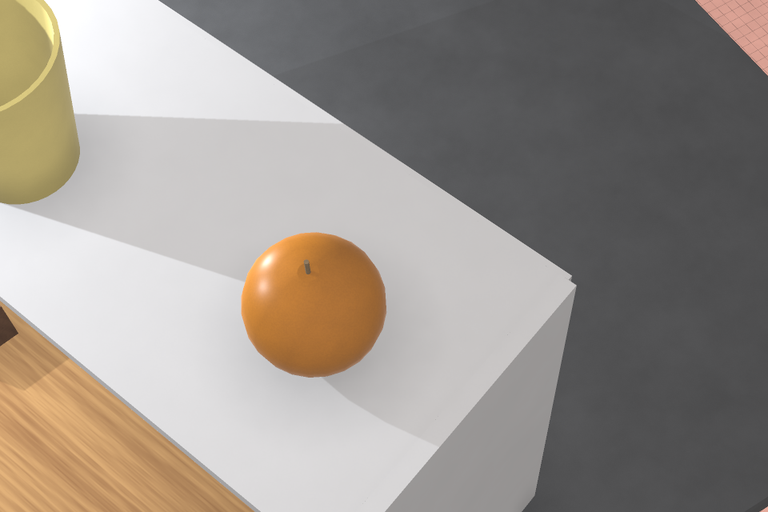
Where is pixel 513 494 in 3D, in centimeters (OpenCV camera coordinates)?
(9.0, 16.7, 89.4)

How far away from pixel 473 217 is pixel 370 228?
5.7cm

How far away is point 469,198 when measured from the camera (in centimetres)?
111.1

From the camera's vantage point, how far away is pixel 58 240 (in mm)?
709

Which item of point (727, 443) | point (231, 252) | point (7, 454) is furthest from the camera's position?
point (727, 443)

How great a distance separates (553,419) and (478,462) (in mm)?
282

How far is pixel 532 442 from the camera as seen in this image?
842 millimetres

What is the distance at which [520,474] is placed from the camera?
0.874 meters

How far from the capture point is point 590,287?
1.064 meters

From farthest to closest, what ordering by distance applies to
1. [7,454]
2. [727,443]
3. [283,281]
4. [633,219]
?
[633,219]
[727,443]
[7,454]
[283,281]

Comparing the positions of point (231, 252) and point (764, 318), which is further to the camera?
point (764, 318)

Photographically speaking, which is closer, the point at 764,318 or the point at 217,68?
the point at 217,68

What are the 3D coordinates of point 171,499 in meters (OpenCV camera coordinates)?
(-0.133, 0.153, 0.800)

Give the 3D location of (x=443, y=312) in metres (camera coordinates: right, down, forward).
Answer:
(0.032, 0.030, 0.678)

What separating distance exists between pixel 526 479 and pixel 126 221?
0.359 meters

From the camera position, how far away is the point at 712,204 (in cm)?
109.9

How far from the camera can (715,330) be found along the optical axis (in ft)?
3.412

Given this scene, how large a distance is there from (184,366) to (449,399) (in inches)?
5.49

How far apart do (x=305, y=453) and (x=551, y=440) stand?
1.304ft

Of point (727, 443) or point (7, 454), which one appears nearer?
point (7, 454)

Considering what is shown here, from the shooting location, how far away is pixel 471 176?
112.2 centimetres

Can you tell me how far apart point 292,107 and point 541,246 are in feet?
1.289

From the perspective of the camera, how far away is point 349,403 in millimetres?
654
